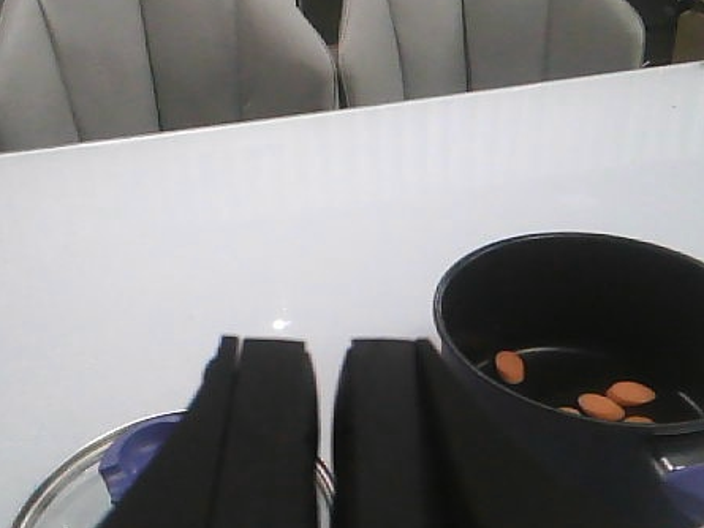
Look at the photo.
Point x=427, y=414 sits 10 cm from the camera.
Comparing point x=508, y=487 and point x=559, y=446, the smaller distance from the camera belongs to point x=508, y=487.
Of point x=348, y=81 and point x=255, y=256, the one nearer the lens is point x=255, y=256.
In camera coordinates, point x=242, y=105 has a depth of 116 cm.
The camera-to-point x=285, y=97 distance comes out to 113 cm.
